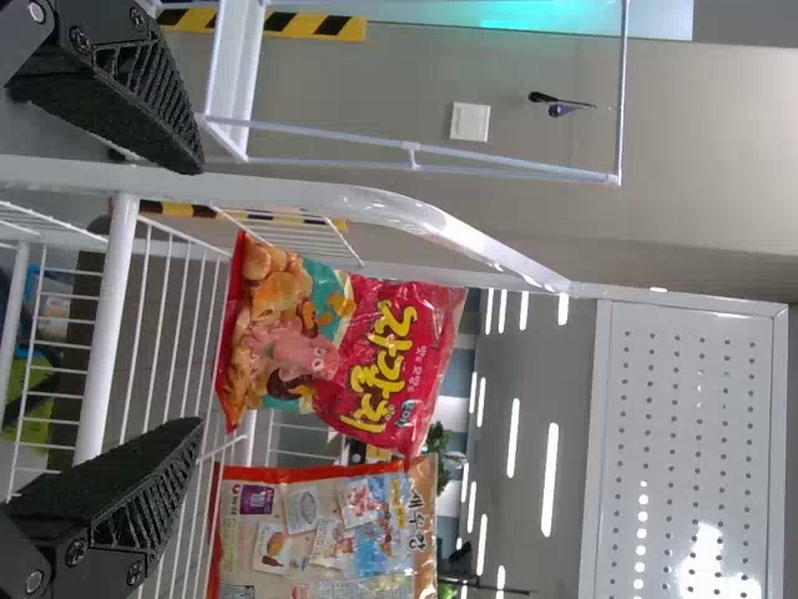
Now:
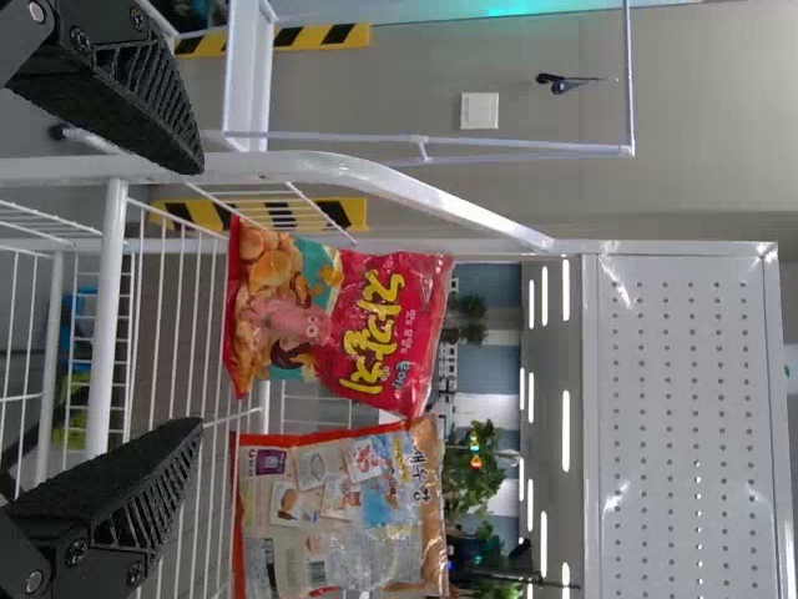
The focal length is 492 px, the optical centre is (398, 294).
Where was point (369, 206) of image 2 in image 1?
hidden
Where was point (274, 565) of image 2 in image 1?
out of view
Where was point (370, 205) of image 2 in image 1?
hidden
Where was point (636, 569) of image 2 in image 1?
out of view
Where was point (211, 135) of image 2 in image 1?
hidden
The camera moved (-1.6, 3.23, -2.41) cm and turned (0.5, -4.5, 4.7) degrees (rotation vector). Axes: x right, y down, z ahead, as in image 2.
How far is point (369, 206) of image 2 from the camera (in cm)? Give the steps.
Same point in image 1: hidden, so can't triangulate
Estimated depth ≈ 162.8 cm
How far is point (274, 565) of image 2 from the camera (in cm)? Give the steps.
Same point in image 1: out of view, so can't triangulate
Estimated depth ≈ 45.1 cm
